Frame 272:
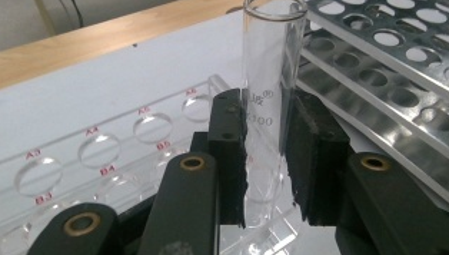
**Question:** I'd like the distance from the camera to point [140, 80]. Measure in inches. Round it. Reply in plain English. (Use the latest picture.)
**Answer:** The camera sees point [140, 80] at a depth of 11 inches.

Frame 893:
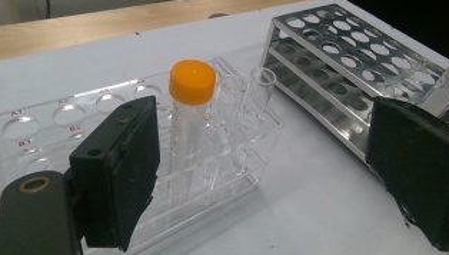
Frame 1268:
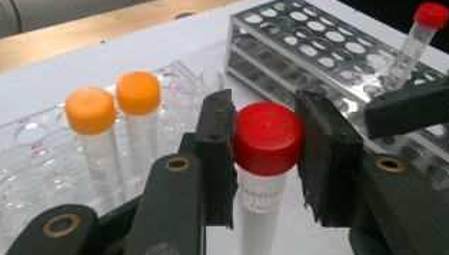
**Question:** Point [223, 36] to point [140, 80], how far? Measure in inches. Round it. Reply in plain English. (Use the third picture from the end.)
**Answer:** Point [223, 36] and point [140, 80] are 4 inches apart.

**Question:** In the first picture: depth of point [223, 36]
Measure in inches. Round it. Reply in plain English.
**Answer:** The distance between the lens and point [223, 36] is 13 inches.

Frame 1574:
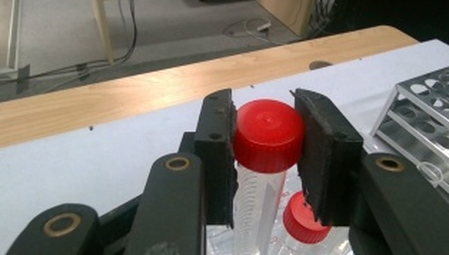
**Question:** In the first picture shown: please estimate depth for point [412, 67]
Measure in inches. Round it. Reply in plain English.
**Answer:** Point [412, 67] lies at roughly 6 inches from the camera.

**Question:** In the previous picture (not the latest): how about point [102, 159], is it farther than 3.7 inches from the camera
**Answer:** yes

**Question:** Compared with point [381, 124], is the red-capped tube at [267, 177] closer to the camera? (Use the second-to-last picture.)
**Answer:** yes

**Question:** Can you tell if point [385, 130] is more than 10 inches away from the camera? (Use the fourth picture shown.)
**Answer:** yes

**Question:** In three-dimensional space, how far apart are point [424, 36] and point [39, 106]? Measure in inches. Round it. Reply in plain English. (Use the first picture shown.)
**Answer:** Point [424, 36] and point [39, 106] sit about 11 inches from each other.

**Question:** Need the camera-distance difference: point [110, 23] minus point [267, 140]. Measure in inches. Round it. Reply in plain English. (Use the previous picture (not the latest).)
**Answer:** With point [267, 140] set to zero depth, point [110, 23] sits at 14 inches.

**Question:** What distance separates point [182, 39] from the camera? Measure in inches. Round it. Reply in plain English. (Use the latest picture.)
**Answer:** The camera sees point [182, 39] at a depth of 72 inches.

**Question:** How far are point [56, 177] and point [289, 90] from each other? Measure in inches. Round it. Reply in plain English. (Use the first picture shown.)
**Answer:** The real-world distance between point [56, 177] and point [289, 90] is approximately 4 inches.

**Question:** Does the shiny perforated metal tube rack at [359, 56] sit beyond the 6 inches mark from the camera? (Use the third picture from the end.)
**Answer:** yes

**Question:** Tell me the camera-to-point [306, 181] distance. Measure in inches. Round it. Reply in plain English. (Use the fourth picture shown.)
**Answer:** Relative to the camera, point [306, 181] sits at a depth of 4 inches.

